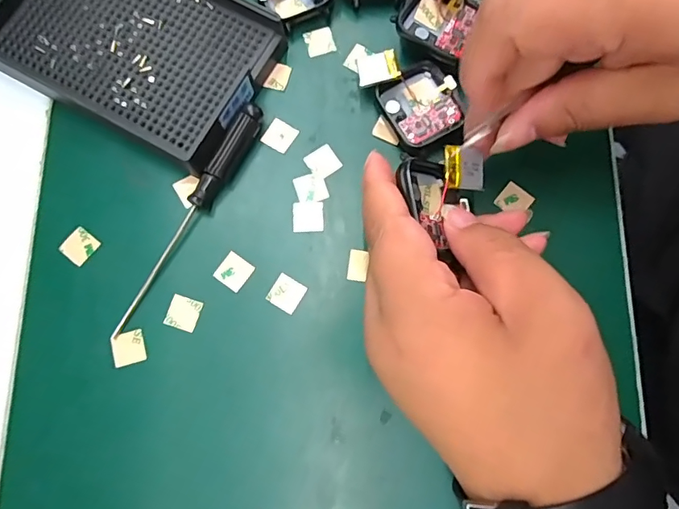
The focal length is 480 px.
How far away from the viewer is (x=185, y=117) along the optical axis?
240 mm

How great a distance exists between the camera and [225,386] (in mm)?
229

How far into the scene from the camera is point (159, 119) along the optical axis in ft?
0.790

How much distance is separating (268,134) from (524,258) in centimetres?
14.7

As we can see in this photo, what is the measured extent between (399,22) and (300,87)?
0.060m

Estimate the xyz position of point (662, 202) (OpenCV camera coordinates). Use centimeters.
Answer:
(24.3, -3.9, 35.8)

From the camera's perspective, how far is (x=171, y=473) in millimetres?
224

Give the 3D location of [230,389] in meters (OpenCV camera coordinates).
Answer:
(-0.052, 0.065, 0.229)

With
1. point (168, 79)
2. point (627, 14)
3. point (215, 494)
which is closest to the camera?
point (627, 14)

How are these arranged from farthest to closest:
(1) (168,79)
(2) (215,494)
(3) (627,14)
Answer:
(1) (168,79) > (2) (215,494) > (3) (627,14)

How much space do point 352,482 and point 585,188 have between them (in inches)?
7.24

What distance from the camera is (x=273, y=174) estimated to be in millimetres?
248

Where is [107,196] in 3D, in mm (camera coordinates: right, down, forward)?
(-121, -30, 247)

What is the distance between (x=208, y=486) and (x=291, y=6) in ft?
0.826

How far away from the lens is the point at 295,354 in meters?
0.230

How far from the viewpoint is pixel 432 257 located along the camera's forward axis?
17.0 centimetres

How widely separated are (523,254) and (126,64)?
0.215 m

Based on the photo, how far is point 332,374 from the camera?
8.98 inches

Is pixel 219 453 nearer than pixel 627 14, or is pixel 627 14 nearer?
pixel 627 14

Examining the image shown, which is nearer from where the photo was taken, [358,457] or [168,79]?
[358,457]

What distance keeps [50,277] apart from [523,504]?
23.1cm

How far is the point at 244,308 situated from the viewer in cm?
23.3

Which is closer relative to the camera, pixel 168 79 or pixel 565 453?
pixel 565 453
